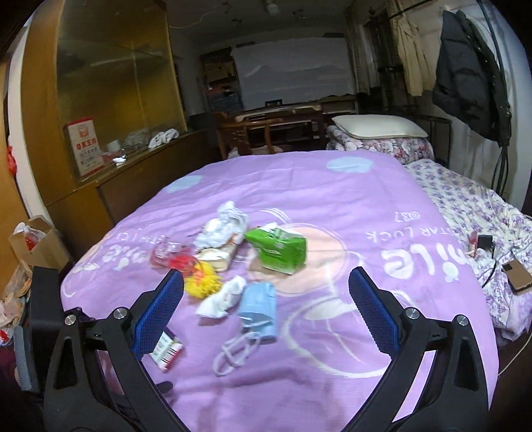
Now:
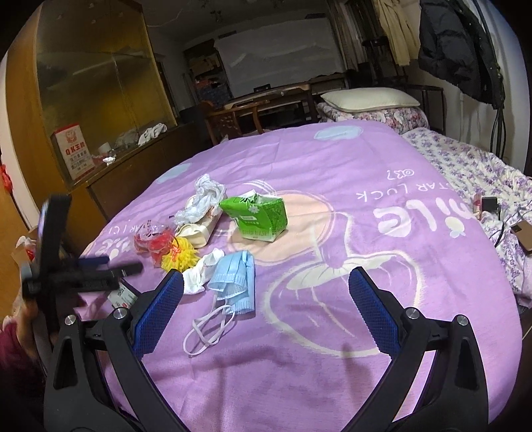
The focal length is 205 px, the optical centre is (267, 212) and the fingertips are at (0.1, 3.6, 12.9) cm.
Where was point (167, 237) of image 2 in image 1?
[187, 258]
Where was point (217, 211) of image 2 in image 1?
[240, 240]
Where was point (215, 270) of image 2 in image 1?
[242, 300]
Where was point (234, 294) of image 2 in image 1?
[261, 322]
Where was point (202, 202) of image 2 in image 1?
[225, 229]
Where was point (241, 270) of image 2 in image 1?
[265, 301]
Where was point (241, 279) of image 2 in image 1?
[266, 309]
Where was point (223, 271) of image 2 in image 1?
[250, 302]
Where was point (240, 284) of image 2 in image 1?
[266, 314]
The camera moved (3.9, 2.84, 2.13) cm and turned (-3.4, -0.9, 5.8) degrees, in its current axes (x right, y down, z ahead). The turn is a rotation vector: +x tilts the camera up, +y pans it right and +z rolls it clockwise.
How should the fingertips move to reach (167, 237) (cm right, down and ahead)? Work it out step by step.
Match in image 1: (187, 258)
Lens distortion: too large to triangulate
Depth: about 28.9 cm
Right of the camera: about -15.3 cm
Down from the camera: about 3.8 cm
From the fingertips = (right, down, depth) - fingertips = (-15.3, 3.8, 28.9) - (0.1, 3.6, 12.9) = (-15.4, 0.2, 16.0) cm
Between the fingers? no
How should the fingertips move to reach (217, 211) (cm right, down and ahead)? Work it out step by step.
Match in image 1: (240, 240)
Lens distortion: small
Without the rotation = (240, 240) rotated by (3.4, 0.9, -5.8) degrees = (246, 230)
Parallax in x = 246 - 217 = 29 px
Pixels from centre = 246 - 267 = -21 px
Depth = (focal length * move right - pixels from centre * move ahead) / parallax = (205 * 3.9 - (-21) * 2.13) / 29 = (799.5 - (-44.73)) / 29 = 844.23 / 29 = 29.1 cm
Right of the camera = (x - centre x) * depth / focal length = (217 - 267) * 29.1 / 205 = -7.1 cm
Down from the camera = (y - centre y) * depth / focal length = (211 - 212) * 29.1 / 205 = -0.1 cm
From the fingertips = (right, down, depth) - fingertips = (-7.1, -0.1, 29.1) - (0.1, 3.6, 12.9) = (-7.2, -3.7, 16.2) cm
Between the fingers? no
